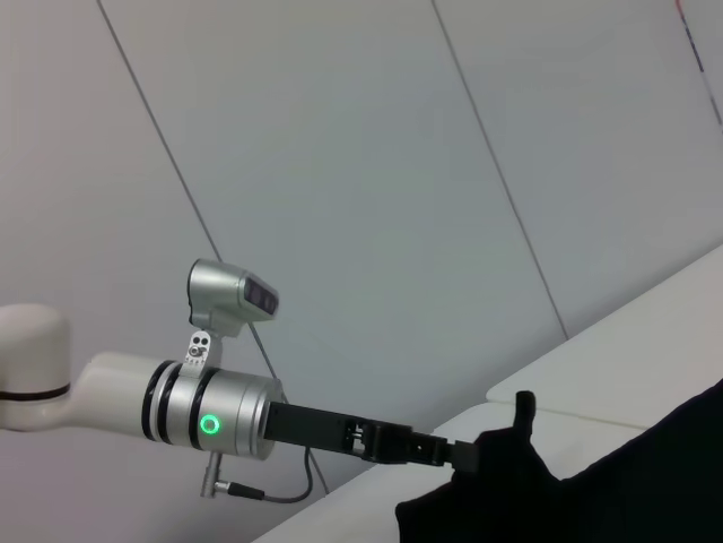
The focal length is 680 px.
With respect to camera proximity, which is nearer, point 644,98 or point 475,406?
point 475,406

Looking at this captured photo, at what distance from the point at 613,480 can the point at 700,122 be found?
0.710 m

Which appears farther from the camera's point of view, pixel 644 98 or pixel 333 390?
pixel 644 98

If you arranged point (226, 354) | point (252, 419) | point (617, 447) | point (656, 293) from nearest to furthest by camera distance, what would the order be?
1. point (252, 419)
2. point (617, 447)
3. point (226, 354)
4. point (656, 293)

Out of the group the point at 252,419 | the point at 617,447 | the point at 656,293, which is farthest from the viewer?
the point at 656,293

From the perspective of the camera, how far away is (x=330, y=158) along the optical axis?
33.52 inches

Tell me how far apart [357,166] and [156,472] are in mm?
432

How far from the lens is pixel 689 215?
1.043 metres

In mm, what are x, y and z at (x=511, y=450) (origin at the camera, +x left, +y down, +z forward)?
(-101, 125, 485)

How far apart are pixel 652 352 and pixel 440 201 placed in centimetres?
31.7

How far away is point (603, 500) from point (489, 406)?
308 millimetres

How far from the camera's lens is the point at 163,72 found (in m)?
0.782

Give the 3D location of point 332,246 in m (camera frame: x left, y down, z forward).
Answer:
(0.044, -0.034, 0.852)

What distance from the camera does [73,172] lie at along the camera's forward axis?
751mm

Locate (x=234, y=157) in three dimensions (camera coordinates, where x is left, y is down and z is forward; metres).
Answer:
(0.158, -0.137, 0.811)

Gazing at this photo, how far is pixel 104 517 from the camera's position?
2.477ft

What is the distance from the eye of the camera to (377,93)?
0.872 metres

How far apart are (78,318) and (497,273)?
0.526 meters

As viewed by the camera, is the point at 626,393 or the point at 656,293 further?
the point at 656,293

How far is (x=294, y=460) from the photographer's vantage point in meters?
0.833

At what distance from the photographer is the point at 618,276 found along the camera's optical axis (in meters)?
1.001

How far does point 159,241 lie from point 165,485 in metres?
0.276

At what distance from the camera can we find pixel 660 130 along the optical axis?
40.16 inches
